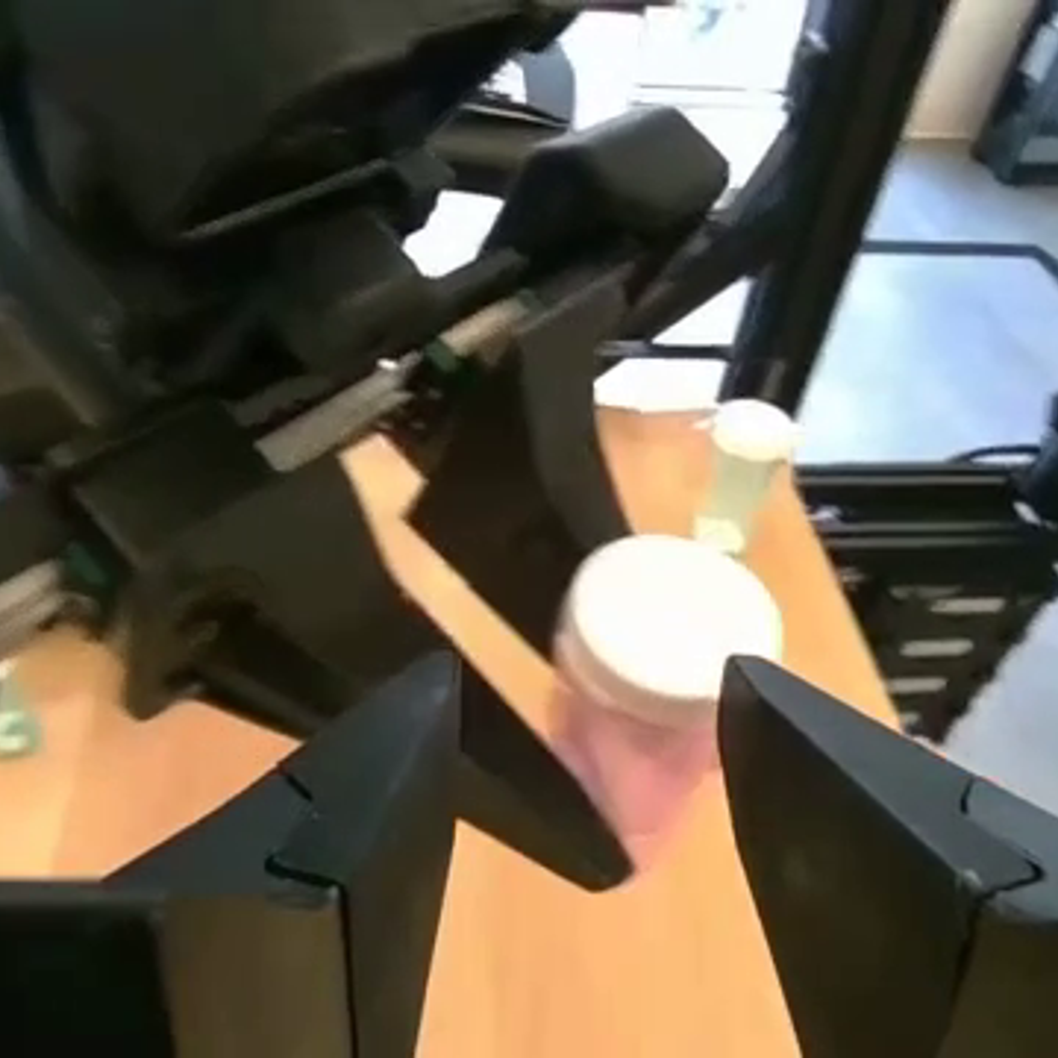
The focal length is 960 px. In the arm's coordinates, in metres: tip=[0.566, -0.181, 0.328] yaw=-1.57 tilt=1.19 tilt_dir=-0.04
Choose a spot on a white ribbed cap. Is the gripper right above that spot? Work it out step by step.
White ribbed cap: pixel (671, 606)
Where the gripper would land: (553, 865)
Error right in the image ≈ 0.011 m
Error up in the image ≈ 0.017 m
Image right, in the arm's axes = (cos(yaw), sin(yaw)) = (cos(-1.57), sin(-1.57)) = (0.001, -1.000)
Image up, in the arm's axes = (-sin(yaw), cos(yaw)) = (1.000, 0.001)
Move = error right × image right + error up × image up = 0.011 × (0.001, -1.000) + 0.017 × (1.000, 0.001) = (0.017, -0.011) m
Target = tip + move = (0.566, -0.181) + (0.017, -0.011) = (0.583, -0.192) m
Length of the move = √(0.017² + (-0.011)²) = 0.02025 m
Lined up (within 0.02 m)? 0.02025 ≥ 0.02, so no
